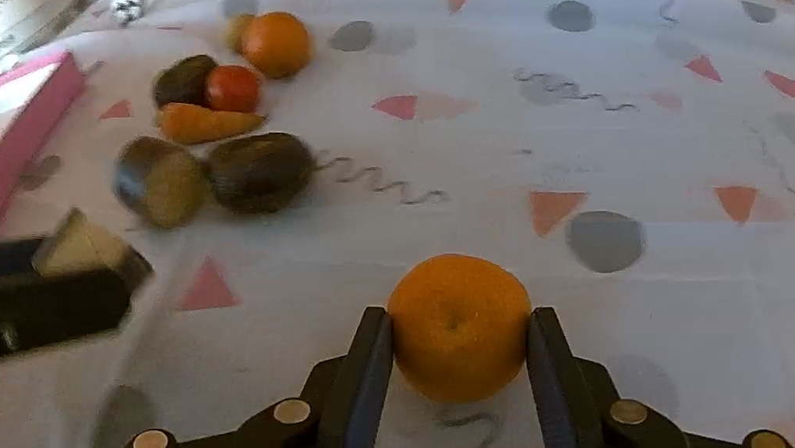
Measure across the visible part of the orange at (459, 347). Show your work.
Real size ≈ 4.0 cm
Endpoints: (459, 254), (459, 401)
Size in the image = 401 − 254 = 147 px
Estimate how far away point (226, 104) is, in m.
0.229
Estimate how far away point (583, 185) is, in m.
0.198
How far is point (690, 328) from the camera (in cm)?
14.8
